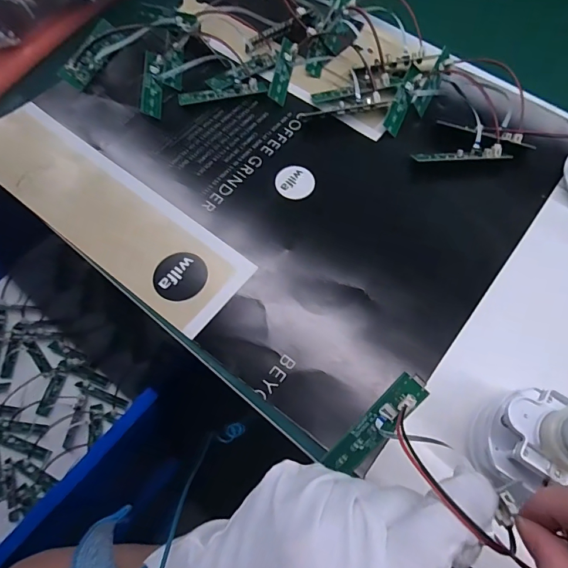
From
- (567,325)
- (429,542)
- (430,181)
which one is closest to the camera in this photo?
(429,542)

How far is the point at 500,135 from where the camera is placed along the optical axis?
34.0cm

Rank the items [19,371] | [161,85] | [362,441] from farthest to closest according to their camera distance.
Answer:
[19,371], [161,85], [362,441]

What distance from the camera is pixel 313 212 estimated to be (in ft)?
1.127

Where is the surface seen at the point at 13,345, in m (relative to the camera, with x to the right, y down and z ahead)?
(-0.430, 0.100, 0.678)

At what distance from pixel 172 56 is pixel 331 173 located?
212 mm

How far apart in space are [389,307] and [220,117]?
243 mm

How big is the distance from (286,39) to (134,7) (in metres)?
0.193

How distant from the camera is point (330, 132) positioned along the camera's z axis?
1.224 feet

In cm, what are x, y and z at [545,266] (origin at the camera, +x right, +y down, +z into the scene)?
(20.8, -1.4, 30.6)

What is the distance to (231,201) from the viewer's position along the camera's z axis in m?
0.353

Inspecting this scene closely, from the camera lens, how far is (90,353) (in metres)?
0.648

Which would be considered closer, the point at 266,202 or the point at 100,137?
the point at 266,202

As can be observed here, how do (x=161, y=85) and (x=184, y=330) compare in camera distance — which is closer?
(x=184, y=330)

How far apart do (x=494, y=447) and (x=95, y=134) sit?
0.419 meters

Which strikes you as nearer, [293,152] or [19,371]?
[293,152]

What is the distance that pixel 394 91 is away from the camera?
38.3 cm

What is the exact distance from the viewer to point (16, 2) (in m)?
0.436

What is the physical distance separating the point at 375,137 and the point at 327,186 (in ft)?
0.234

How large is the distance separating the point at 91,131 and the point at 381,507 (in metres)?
0.406

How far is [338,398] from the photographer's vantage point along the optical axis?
0.279m

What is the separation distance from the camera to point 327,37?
41.8cm

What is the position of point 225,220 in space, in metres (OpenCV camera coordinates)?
(-0.048, -0.052, 0.344)
